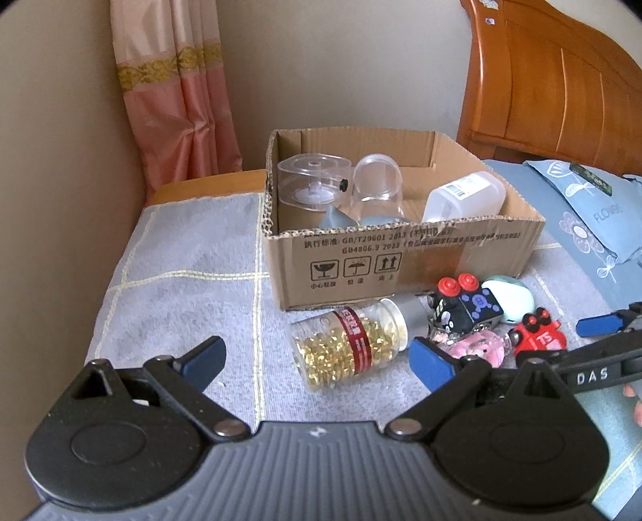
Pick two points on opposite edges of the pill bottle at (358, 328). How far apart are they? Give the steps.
Real size ≈ 4.3 cm
Endpoints: (351, 305), (371, 368)
Apparent size = √((371 - 351)² + (368 - 305)²) = 66 px
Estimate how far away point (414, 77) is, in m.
0.75
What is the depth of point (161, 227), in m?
0.32
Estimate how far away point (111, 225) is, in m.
0.52
